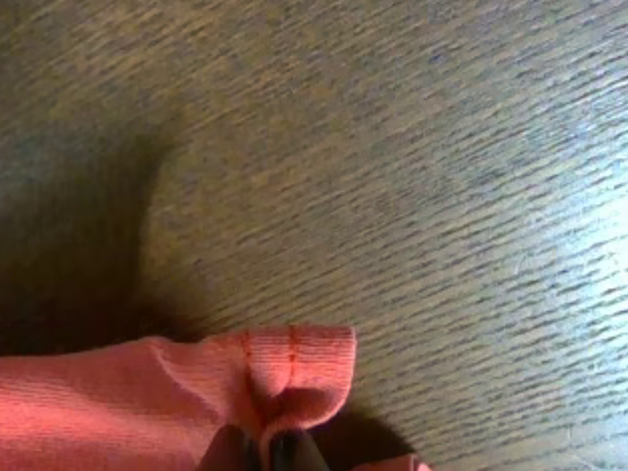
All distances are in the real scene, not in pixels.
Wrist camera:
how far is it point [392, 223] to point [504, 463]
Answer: about 0.067 m
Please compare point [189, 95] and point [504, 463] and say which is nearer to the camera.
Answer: point [189, 95]
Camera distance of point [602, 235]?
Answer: about 0.126 m
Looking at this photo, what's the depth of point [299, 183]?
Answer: about 0.120 m
